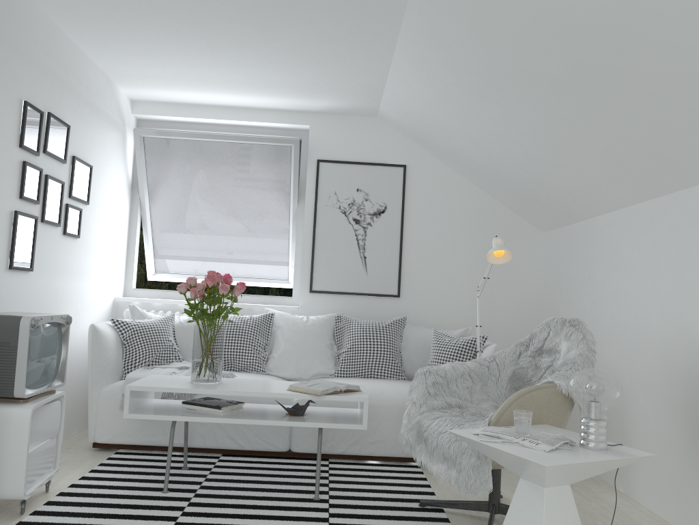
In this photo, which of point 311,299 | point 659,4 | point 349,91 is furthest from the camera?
point 311,299

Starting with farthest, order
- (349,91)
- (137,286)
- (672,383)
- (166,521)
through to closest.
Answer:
1. (137,286)
2. (349,91)
3. (672,383)
4. (166,521)

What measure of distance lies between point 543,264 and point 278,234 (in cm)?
219

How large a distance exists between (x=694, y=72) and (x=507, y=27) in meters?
0.81

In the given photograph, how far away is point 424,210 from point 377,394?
172cm

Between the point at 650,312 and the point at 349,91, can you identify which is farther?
the point at 349,91

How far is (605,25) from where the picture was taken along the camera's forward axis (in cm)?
228

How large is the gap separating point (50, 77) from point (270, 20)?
4.31 ft

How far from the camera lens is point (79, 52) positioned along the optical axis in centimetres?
382

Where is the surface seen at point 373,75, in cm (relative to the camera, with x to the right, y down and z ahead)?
(16, -124, 402)

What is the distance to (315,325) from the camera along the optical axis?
171 inches

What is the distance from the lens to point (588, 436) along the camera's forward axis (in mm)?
2117

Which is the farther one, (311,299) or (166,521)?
(311,299)

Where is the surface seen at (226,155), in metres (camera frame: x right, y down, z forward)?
(-0.98, -0.85, 4.84)

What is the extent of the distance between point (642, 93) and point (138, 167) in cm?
373

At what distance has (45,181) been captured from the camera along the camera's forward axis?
11.3ft

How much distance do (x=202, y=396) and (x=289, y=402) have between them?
21.0 inches

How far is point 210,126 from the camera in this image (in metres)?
5.01

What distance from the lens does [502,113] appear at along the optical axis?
3463 millimetres

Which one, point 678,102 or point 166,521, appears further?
point 166,521

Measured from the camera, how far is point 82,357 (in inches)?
163

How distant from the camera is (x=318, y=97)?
4514mm

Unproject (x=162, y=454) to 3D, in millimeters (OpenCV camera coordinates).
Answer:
(-1137, 1162, 3672)
